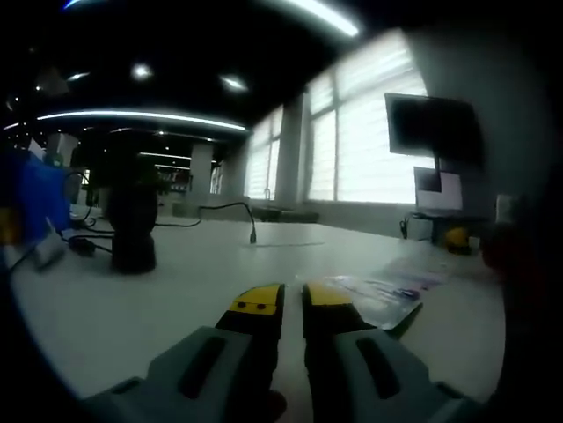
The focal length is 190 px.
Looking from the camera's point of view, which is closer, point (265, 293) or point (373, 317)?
point (265, 293)

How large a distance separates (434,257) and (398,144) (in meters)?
0.654

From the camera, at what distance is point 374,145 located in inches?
62.17

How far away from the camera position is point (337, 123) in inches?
78.78

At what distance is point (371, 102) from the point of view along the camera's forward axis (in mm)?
1550

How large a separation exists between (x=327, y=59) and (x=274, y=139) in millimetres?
1784

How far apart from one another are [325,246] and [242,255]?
11.65 inches

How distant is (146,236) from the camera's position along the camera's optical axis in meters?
0.228

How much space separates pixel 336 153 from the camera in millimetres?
2026

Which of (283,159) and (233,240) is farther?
(283,159)

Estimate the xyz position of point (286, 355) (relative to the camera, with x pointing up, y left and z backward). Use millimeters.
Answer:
(-133, 1, -126)

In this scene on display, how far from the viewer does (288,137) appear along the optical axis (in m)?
2.792

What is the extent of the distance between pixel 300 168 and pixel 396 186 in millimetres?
1391

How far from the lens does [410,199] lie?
1.263 meters

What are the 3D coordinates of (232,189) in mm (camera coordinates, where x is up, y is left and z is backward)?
(409, 1411, -4683)

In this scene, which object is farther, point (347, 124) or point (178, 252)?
point (347, 124)

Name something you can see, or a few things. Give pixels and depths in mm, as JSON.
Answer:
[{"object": "white bench", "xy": [176, 291], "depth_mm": 212}, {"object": "packet", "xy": [378, 295], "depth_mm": 217}]

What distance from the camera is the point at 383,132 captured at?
1.470 meters
